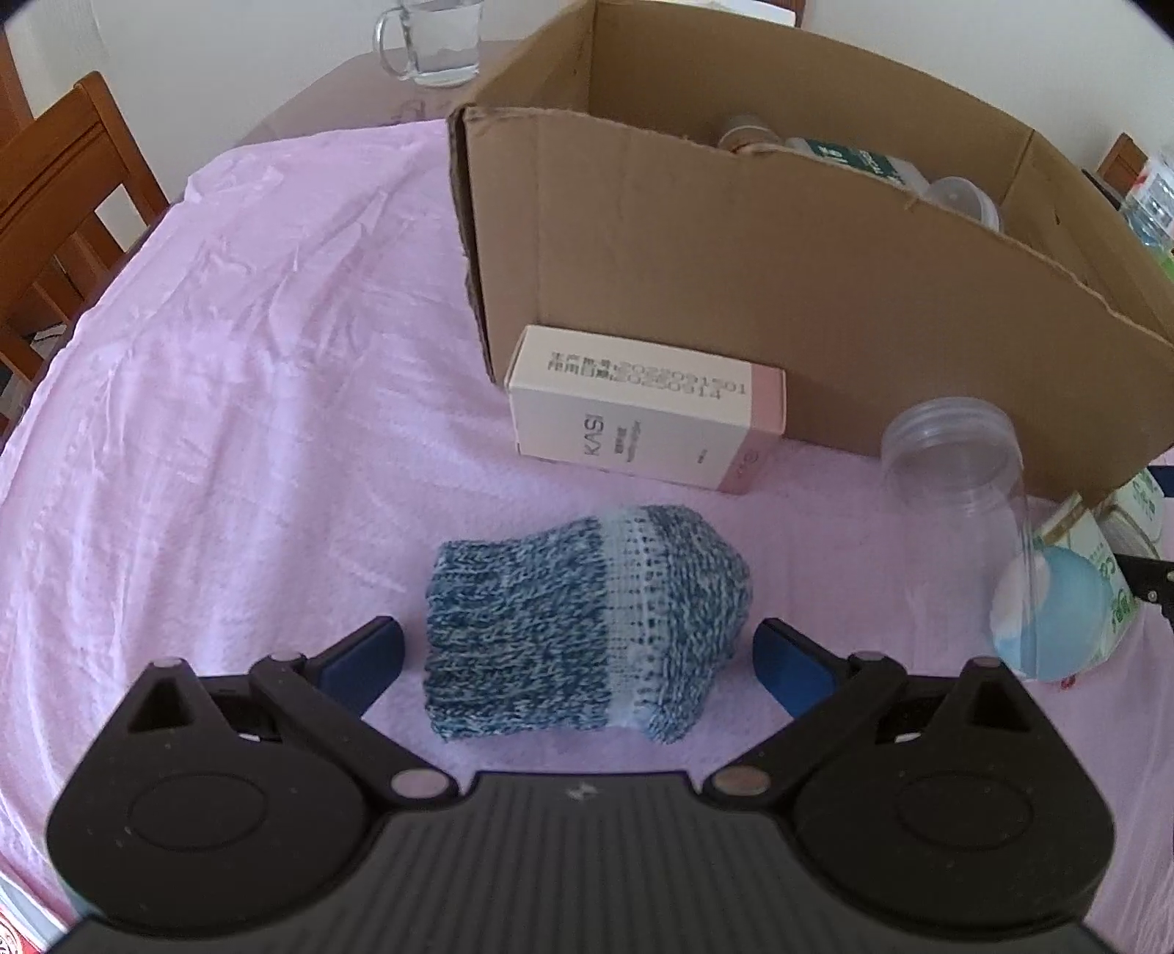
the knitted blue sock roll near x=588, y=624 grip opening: 0.05 meters
